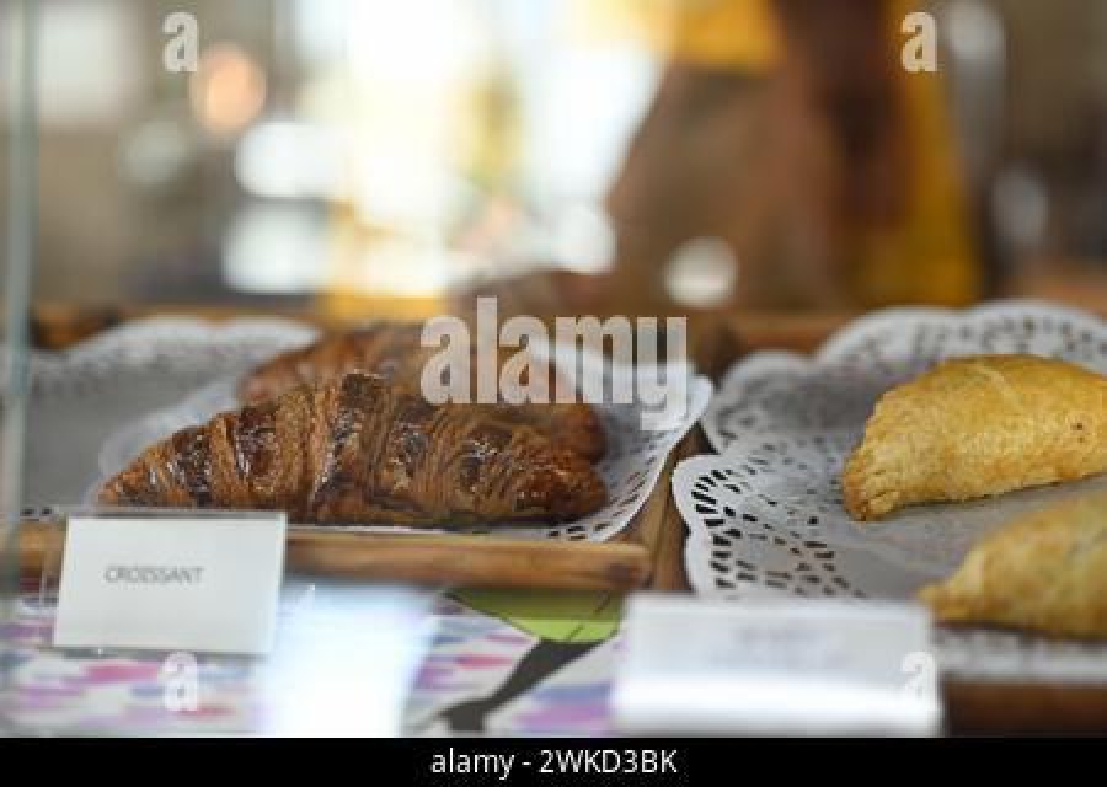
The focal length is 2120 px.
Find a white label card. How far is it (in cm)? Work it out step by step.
Location: (776, 667)
Endpoints: (621, 665), (936, 672)
Size in pixels = √((936 − 621)² + (672 − 665)²) = 315 px
True size ≈ 8.0 cm
Depth = focal length × true size / size in pixels = 2120 × 8.0 / 315 = 53.8 cm
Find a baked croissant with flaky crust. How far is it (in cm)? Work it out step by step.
Location: (362, 463)
Endpoints: (131, 463), (599, 478)
Size in pixels = √((599 − 131)² + (478 − 463)²) = 468 px
True size ≈ 14.9 cm
Depth = focal length × true size / size in pixels = 2120 × 14.9 / 468 = 67.5 cm
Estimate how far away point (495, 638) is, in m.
0.614
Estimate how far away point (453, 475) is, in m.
0.682
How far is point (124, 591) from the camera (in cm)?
59.6
